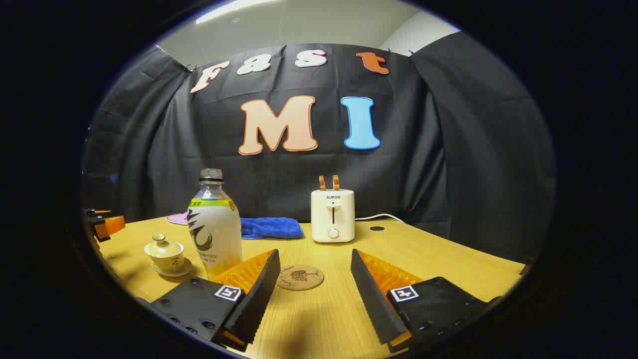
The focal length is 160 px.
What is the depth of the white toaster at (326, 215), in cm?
49.1
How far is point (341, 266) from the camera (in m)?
0.304
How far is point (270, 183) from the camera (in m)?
0.766
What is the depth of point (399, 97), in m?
0.736
